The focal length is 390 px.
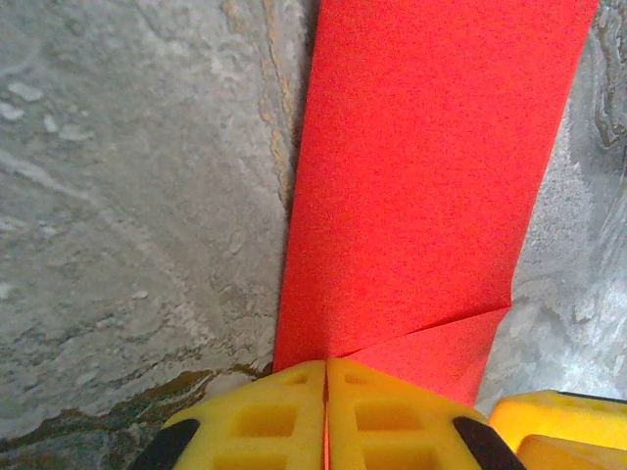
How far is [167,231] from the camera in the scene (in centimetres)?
6.0

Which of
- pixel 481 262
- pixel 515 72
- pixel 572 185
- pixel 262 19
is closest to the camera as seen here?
pixel 262 19

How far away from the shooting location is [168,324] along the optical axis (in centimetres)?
6.5

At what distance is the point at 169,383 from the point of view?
2.72 inches

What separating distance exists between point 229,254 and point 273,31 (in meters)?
0.037

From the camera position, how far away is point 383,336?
10.3 centimetres

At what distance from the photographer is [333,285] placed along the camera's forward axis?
0.280 feet

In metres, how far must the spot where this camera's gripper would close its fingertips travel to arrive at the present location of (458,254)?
0.053

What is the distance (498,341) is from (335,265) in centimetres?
10.2

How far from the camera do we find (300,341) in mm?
85

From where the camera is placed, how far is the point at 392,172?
0.278ft

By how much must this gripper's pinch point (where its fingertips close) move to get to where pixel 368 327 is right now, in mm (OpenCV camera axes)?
(12, -12, 5)

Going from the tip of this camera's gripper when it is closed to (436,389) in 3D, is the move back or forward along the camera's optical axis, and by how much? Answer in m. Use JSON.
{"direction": "forward", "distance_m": 0.039}

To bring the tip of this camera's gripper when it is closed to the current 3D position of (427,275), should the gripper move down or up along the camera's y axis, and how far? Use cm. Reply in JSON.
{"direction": "up", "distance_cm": 2.4}

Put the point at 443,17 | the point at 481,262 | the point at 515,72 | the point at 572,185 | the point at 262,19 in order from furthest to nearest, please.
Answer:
the point at 572,185 > the point at 481,262 > the point at 515,72 > the point at 443,17 > the point at 262,19

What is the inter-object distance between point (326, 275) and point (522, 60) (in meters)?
0.077

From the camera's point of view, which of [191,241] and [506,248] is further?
[506,248]

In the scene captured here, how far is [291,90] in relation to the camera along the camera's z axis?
0.212 ft

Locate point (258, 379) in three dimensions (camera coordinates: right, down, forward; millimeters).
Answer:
(-13, 31, 82)

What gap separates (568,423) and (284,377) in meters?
0.122

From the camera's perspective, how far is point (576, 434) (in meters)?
0.138

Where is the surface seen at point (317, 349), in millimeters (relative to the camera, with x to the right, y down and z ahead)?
(0, 26, 89)

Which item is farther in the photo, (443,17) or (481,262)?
(481,262)

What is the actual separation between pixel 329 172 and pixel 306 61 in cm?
2.0

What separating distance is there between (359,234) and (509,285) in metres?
0.084

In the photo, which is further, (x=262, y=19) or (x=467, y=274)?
(x=467, y=274)

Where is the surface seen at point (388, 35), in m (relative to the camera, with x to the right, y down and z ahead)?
(0.013, -0.038, 0.072)
